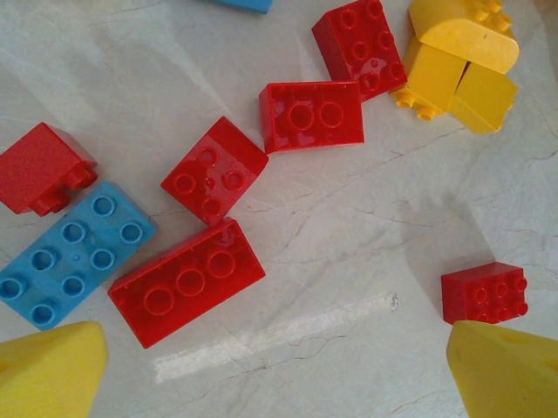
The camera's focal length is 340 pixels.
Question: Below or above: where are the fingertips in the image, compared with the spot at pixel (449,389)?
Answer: The fingertips appear above the spot at pixel (449,389) in the image.

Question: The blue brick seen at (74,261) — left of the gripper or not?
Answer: Yep

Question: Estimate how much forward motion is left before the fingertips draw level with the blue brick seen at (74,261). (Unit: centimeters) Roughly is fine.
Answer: 5 cm in the pointing direction.

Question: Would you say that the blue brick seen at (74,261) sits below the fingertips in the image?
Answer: Nope.

